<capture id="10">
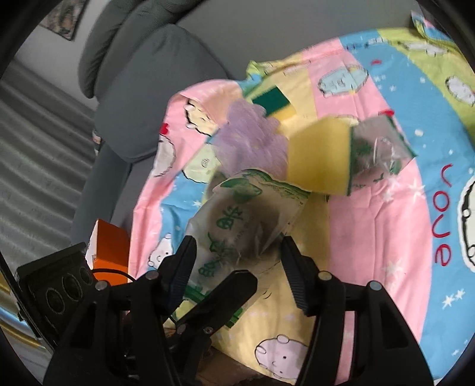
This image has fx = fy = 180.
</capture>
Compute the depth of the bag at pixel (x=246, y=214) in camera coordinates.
115 millimetres

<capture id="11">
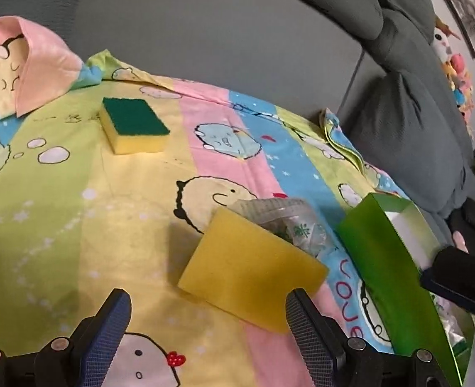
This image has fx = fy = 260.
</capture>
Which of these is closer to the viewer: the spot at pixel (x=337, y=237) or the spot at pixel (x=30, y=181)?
the spot at pixel (x=30, y=181)

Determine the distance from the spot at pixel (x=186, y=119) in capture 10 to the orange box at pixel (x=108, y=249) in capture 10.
393 millimetres

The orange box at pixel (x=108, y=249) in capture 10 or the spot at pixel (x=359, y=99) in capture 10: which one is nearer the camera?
the spot at pixel (x=359, y=99) in capture 10

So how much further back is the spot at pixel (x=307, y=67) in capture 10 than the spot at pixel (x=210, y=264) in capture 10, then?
225 millimetres

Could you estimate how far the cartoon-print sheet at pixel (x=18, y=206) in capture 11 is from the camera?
159 millimetres

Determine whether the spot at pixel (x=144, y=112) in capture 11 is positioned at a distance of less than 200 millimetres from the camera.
no

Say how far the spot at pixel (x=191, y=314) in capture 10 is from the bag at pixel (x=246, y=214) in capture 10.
69 millimetres

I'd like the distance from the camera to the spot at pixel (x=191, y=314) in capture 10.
73 millimetres

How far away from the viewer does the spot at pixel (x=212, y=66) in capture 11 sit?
517 millimetres

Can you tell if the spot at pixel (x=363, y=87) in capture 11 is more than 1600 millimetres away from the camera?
no

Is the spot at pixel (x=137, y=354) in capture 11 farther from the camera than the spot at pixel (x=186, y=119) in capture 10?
no

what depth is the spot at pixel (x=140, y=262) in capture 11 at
181 millimetres

